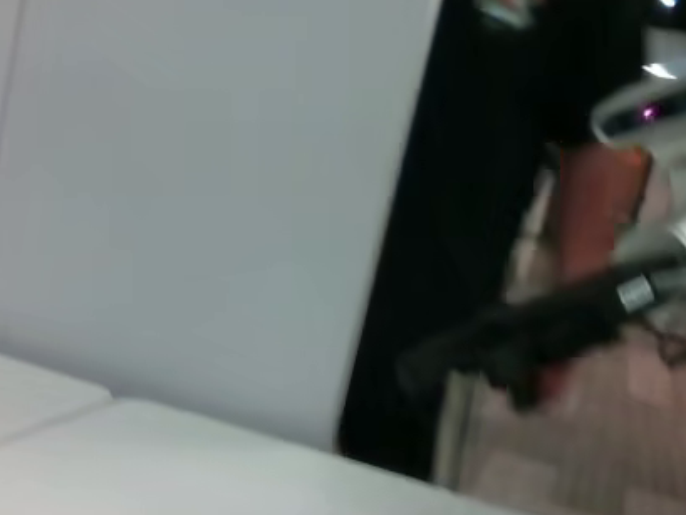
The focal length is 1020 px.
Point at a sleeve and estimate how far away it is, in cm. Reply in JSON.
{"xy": [599, 51], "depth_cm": 88.1}
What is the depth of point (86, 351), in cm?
99.1
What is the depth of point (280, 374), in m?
0.937
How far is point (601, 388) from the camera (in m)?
4.586
